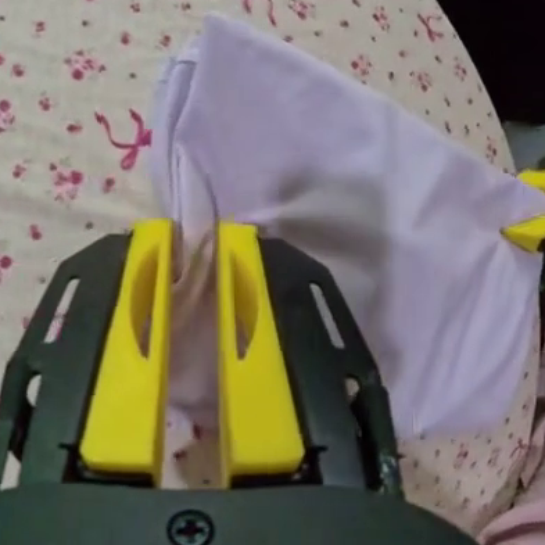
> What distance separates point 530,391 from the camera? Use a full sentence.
Point 530,391 sits 0.359 m from the camera.
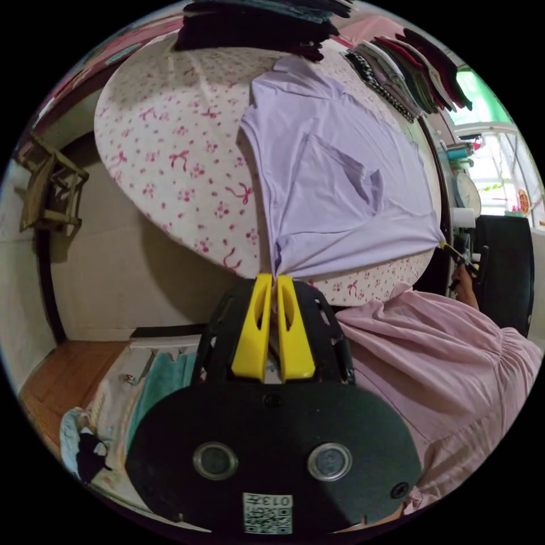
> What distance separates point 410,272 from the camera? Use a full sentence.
Point 410,272 sits 0.389 m from the camera.
